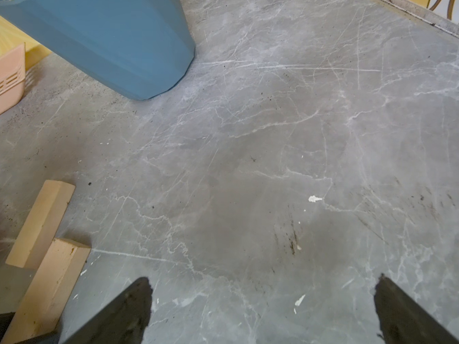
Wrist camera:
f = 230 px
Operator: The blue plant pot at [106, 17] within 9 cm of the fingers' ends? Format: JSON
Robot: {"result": false}
